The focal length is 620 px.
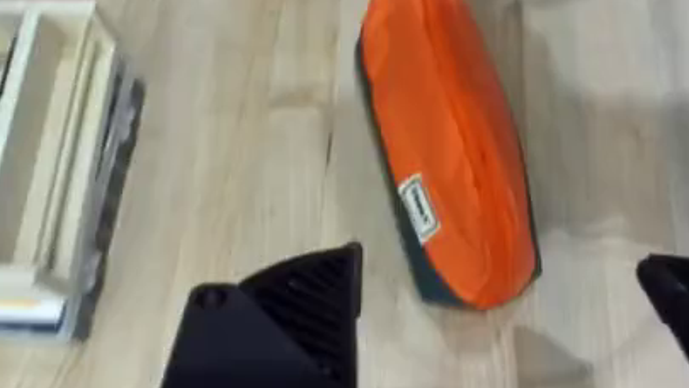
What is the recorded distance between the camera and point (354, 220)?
0.40 metres

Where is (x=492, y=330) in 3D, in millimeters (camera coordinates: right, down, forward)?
(90, 83, 372)

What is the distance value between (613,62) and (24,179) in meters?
0.39

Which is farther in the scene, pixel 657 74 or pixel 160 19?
pixel 160 19

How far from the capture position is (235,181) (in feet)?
1.38

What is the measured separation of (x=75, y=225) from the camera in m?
0.36

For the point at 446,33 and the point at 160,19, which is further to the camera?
the point at 160,19

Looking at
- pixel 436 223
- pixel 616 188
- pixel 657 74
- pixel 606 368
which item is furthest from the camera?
pixel 657 74

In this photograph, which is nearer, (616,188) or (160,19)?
(616,188)

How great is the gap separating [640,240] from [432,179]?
0.511ft

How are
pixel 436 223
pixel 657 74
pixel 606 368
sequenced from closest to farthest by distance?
pixel 436 223 → pixel 606 368 → pixel 657 74

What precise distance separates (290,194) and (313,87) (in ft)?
0.27

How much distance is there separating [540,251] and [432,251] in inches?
3.52

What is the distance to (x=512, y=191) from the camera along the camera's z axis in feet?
1.03

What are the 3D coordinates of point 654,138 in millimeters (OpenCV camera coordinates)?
(210, -37, 415)

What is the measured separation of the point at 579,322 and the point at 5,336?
337 millimetres

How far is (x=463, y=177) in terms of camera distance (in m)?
0.31

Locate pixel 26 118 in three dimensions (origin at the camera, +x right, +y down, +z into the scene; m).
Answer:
(-0.185, -0.044, 0.368)

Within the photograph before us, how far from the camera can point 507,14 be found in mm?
460

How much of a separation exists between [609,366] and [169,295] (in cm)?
27.2

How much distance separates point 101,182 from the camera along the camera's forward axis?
0.39 m

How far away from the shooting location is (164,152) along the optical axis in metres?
0.43

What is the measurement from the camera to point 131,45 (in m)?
0.47
